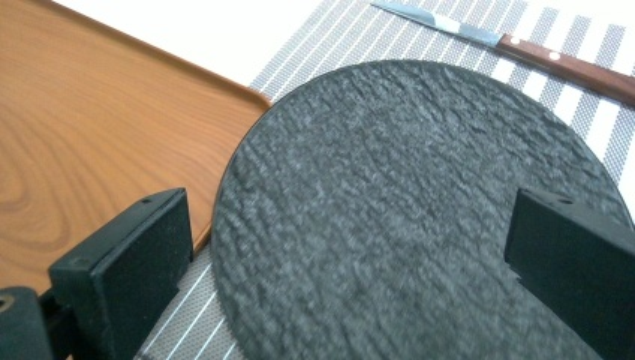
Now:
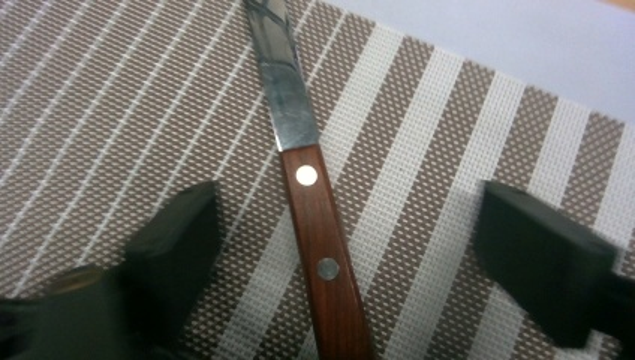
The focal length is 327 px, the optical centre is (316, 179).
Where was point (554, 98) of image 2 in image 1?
[625, 27]
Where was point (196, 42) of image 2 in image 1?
[446, 8]
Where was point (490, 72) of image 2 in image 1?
[589, 19]
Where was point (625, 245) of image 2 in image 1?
out of view
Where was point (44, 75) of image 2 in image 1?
[379, 17]
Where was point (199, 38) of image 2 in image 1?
[447, 6]
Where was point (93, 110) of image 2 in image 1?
[403, 29]
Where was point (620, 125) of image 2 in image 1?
out of view
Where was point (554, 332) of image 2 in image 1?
on the gripper
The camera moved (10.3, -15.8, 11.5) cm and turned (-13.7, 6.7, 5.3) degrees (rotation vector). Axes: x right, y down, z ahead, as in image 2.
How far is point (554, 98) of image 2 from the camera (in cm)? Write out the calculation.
Match in image 1: (625, 27)
Lens distortion: small
With the camera's turn undone = (625, 27) rotated by (13.7, -6.7, -5.3) degrees = (581, -89)
Shift in y = -89 - 98 = -187 px
Pixels from centre = -89 - 179 = -268 px
Depth = (focal length × move down - pixels from centre × move ahead) / shift = (327 × (-15.8) - (-268) × 11.5) / (-187) = (-5166.6 - (-3082)) / (-187) = -2084.6 / (-187) = 11.1 cm
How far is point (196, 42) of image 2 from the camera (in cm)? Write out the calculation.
Match in image 1: (446, 8)
Lens distortion: small
With the camera's turn undone = (446, 8) rotated by (13.7, -6.7, -5.3) degrees = (400, -110)
Shift in x = 400 - 196 = 204 px
Pixels from centre = 400 - 316 = 84 px
Depth = (focal length × move right - pixels from centre × move ahead) / shift = (327 × 10.3 - 84 × 11.5) / 204 = (3368.1 - 966) / 204 = 2402.1 / 204 = 11.8 cm
